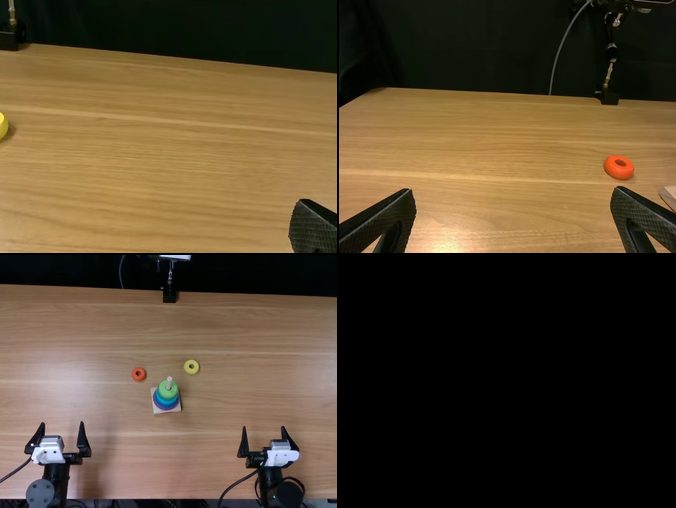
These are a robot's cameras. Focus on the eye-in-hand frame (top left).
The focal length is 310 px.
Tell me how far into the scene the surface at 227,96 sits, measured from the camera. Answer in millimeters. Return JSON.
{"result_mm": 511}
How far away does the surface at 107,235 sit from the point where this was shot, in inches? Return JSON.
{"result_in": 10.5}
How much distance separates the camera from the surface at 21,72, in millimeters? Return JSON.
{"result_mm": 474}
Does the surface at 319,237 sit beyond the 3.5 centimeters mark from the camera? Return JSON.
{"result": true}
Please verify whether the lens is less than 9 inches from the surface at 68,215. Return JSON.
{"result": false}
